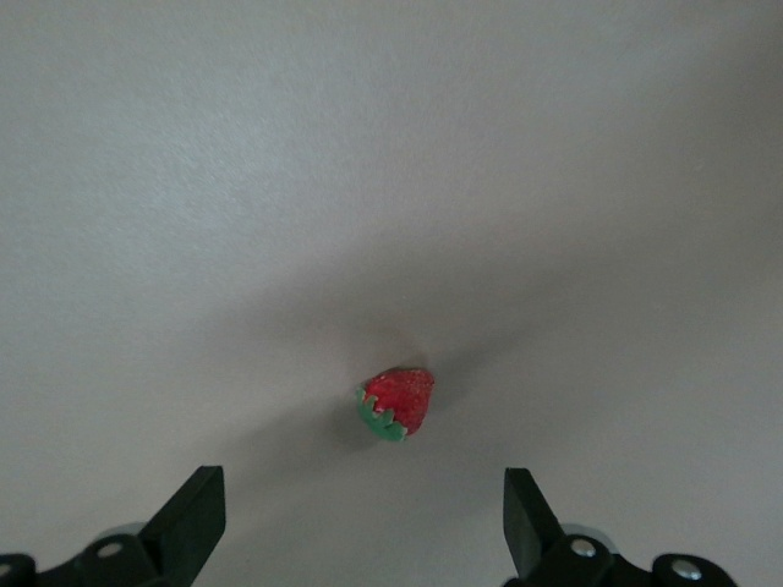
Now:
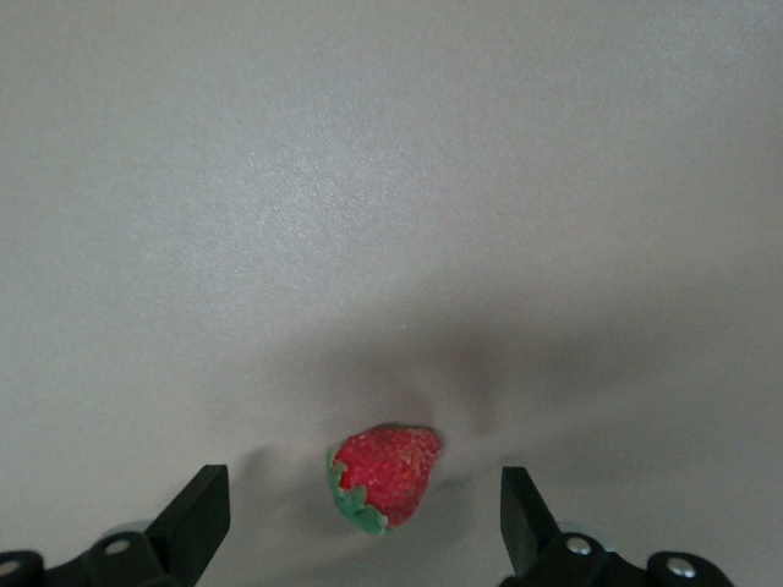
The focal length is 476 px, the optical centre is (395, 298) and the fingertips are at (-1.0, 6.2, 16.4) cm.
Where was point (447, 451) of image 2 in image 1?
[438, 384]
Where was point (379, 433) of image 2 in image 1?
[394, 374]
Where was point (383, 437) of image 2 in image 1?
[397, 376]
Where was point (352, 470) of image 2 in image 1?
[381, 399]
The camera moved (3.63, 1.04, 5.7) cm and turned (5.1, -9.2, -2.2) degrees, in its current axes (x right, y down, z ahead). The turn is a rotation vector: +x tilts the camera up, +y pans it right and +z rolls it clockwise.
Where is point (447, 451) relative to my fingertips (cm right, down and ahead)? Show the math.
In image 1: (438, 384)
Lens distortion: small
With the camera's turn undone = (438, 384) rotated by (-5.1, 9.2, 2.2) degrees = (514, 435)
Disparity in x = 514 - 447 = 67 px
Pixels from centre = 514 - 395 = 119 px
Depth = (focal length × move right - pixels from centre × move ahead) / disparity = (476 × 3.63 - 119 × 5.7) / 67 = (1727.88 - 678.3) / 67 = 1049.58 / 67 = 15.7 cm
Right of the camera = (x - centre x) × depth / focal length = (447 - 395) × 15.7 / 476 = 1.7 cm
Down from the camera = (y - centre y) × depth / focal length = (451 - 298) × 15.7 / 476 = 5.0 cm
Offset = (right, down, depth) - fingertips = (1.7, 5.0, 15.7) - (-1.0, 6.2, 16.4) = (2.7, -1.2, -0.7) cm
Between the fingers? maybe
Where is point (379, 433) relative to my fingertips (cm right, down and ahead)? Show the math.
In image 1: (394, 374)
Lens distortion: small
With the camera's turn undone = (394, 374) rotated by (-5.1, 9.2, 2.2) degrees = (468, 421)
Disparity in x = 468 - 379 = 89 px
Pixels from centre = 468 - 395 = 73 px
Depth = (focal length × move right - pixels from centre × move ahead) / disparity = (476 × 3.63 - 73 × 5.7) / 89 = (1727.88 - 416.1) / 89 = 1311.78 / 89 = 14.7 cm
Right of the camera = (x - centre x) × depth / focal length = (379 - 395) × 14.7 / 476 = -0.5 cm
Down from the camera = (y - centre y) × depth / focal length = (433 - 298) × 14.7 / 476 = 4.2 cm
Offset = (right, down, depth) - fingertips = (-0.5, 4.2, 14.7) - (-1.0, 6.2, 16.4) = (0.5, -2.0, -1.7) cm
Between the fingers? no
